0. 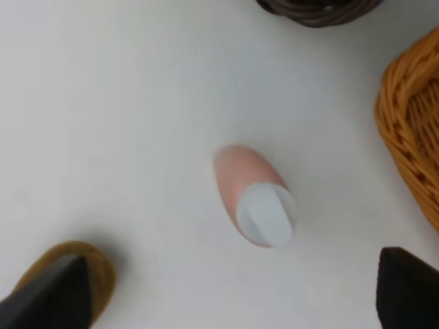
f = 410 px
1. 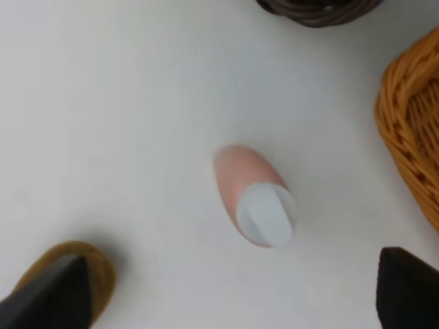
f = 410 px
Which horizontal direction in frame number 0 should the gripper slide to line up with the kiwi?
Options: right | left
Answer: left
